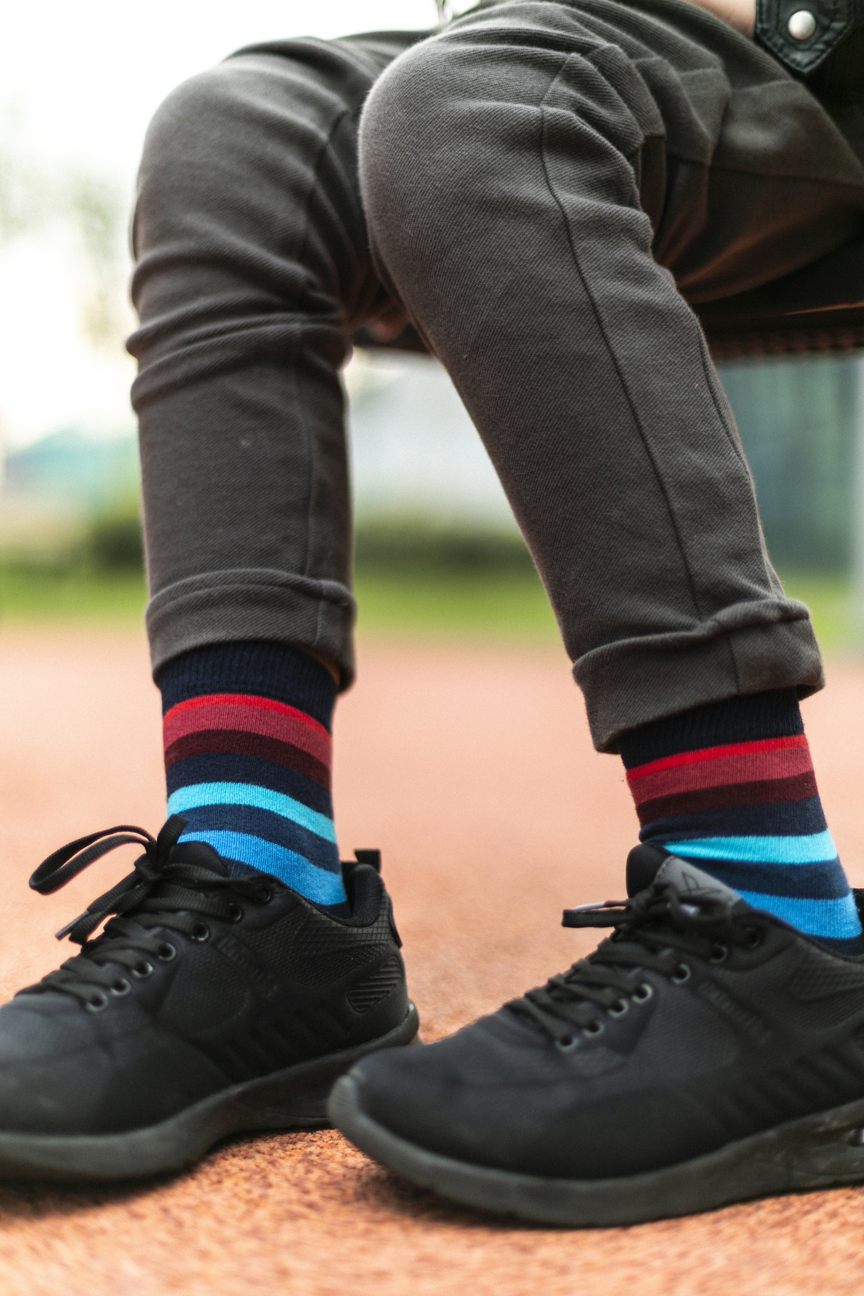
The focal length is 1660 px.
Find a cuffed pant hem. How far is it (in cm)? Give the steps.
Pixel: (700, 666)
Endpoints: (586, 697), (814, 635)
Apparent size = sqrt((814 - 586)^2 + (697 - 635)^2) = 236 px
Physical size: about 11.4 cm
Depth = focal length * physical size / apparent size = 1660 * 11.4 / 236 = 80.2 cm
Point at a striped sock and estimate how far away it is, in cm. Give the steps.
Pixel: (254, 760)
Endpoints: (215, 646), (316, 902)
Apparent size = sqrt((316 - 215)^2 + (902 - 646)^2) = 275 px
Physical size: about 15.2 cm
Depth = focal length * physical size / apparent size = 1660 * 15.2 / 275 = 91.8 cm
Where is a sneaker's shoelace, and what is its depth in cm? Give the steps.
Pixel: (631, 957)
Endpoints: (522, 1014), (727, 905)
Apparent size = sqrt((727 - 522)^2 + (1014 - 905)^2) = 232 px
Physical size: about 11.1 cm
Depth = focal length * physical size / apparent size = 1660 * 11.1 / 232 = 79.4 cm
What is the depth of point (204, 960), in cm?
83.5
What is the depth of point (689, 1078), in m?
0.774
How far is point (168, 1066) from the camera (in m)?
0.803
